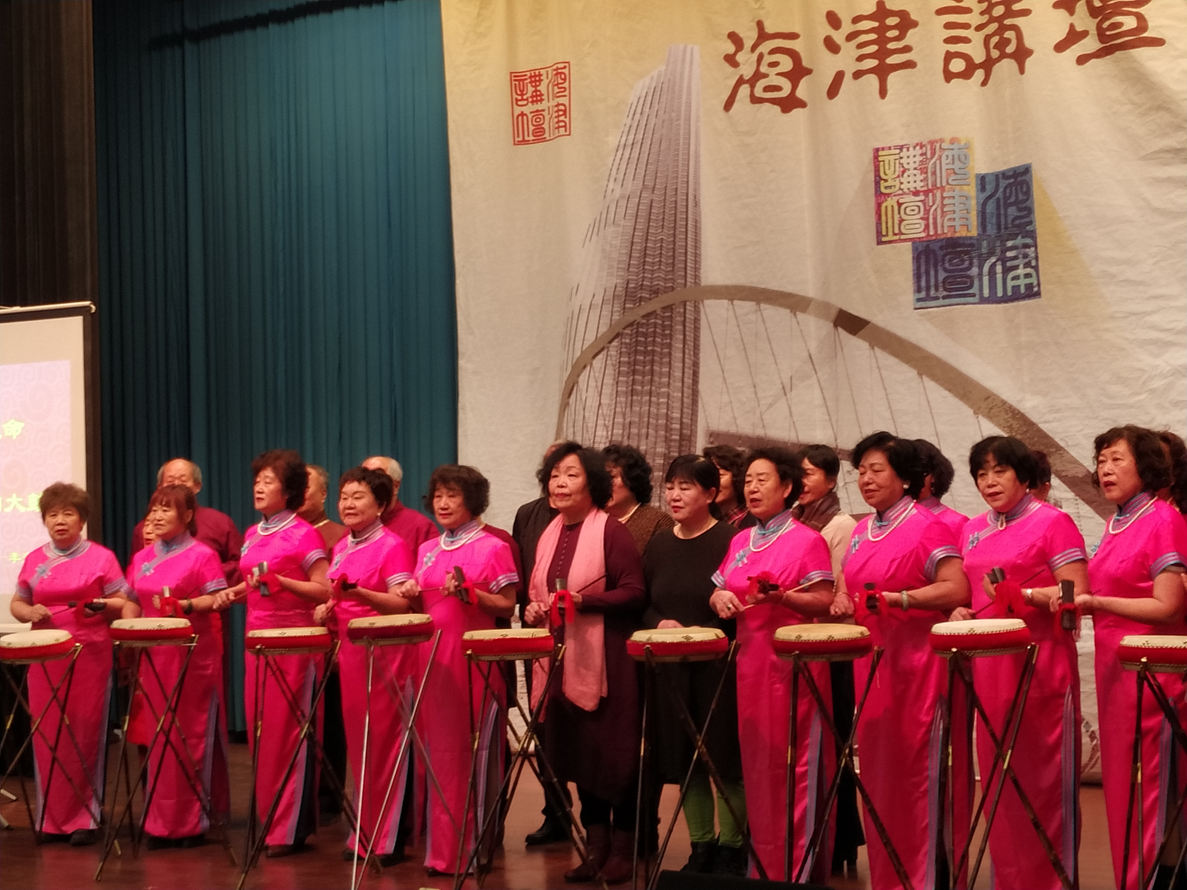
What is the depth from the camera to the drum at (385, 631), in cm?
307.0
